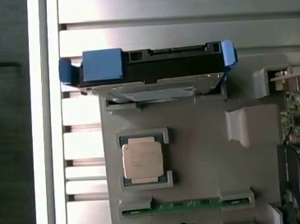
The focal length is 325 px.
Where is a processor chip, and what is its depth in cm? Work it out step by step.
Pixel: (144, 159)
Endpoints: (122, 161), (163, 156)
Apparent span = √((163 - 122)² + (161 - 156)²) = 41 px
Physical span ≈ 4.5 cm
Distance = focal length × physical span / apparent span = 325 × 4.5 / 41 = 35.7 cm
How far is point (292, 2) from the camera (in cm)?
37.5
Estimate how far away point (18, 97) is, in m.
1.235
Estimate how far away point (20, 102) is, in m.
1.233
